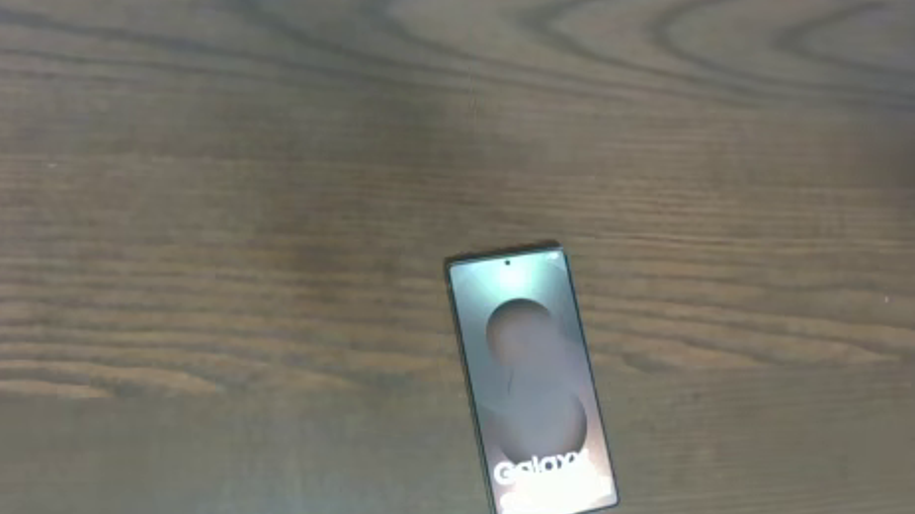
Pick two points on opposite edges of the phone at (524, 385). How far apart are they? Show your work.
Real size ≈ 7.4 cm
Opposite edges: (471, 397), (589, 371)
Size in the image = √((589 - 471)² + (397 - 371)²) = 121 px
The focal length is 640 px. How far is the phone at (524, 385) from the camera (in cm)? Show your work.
Depth = focal length × real size / size in the image = 640 × 7.4 / 121 = 39.1 cm
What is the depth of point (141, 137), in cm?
37.8
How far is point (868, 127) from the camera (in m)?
0.479
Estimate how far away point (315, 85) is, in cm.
40.3
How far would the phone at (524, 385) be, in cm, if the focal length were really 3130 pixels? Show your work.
Depth = focal length × real size / size in the image = 3130 × 7.4 / 121 = 191.4 cm
